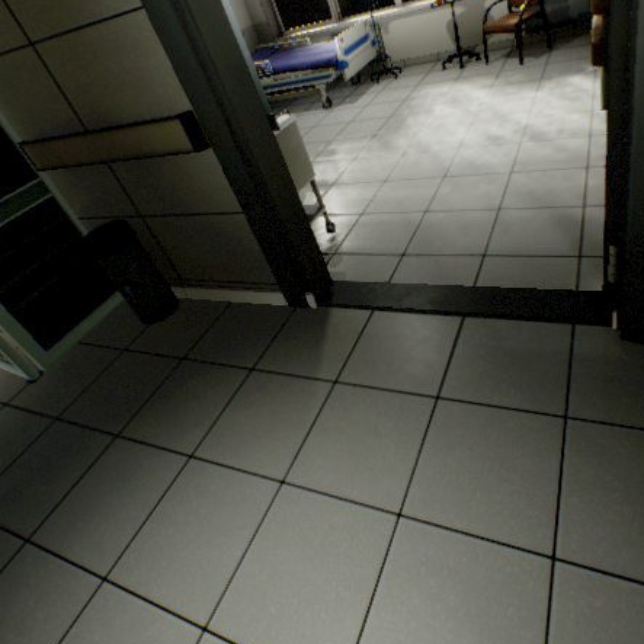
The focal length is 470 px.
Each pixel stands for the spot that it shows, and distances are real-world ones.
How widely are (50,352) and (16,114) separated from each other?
1428mm

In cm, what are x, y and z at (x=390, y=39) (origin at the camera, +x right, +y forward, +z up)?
(96, 604, 396)

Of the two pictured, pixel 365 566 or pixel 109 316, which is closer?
pixel 365 566

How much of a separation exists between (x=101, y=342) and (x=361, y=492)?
2.16 metres

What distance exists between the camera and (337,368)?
2.30 m

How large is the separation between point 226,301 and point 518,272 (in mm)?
1804

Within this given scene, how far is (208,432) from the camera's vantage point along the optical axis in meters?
2.29

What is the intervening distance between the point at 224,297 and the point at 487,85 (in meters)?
3.75

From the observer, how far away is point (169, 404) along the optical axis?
2.53 meters

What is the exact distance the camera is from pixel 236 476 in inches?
81.0

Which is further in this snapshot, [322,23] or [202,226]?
[322,23]

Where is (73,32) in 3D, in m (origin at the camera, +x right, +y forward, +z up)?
(-1.12, 2.10, 1.32)

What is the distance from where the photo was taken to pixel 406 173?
11.9ft

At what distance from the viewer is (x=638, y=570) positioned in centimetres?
132

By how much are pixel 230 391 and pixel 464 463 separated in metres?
1.22

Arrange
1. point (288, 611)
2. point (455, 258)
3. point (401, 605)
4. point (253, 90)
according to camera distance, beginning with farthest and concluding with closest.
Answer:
point (455, 258) → point (253, 90) → point (288, 611) → point (401, 605)

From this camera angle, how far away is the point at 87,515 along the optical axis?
2188 mm

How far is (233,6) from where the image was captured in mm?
6461

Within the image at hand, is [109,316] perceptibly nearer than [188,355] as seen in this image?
No

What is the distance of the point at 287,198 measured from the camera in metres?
2.37

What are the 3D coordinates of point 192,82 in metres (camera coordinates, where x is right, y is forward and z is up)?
(-0.55, 1.96, 1.04)

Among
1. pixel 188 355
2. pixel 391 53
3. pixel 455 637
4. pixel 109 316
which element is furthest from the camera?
pixel 391 53

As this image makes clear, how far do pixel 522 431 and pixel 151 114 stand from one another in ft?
7.13
